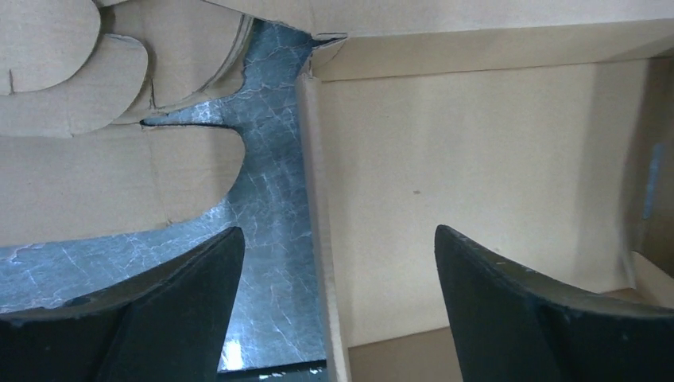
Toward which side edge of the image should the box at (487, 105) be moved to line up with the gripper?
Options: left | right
left
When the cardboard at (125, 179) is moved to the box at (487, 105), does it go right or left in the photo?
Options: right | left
right
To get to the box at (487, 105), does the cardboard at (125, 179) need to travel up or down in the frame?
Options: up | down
up
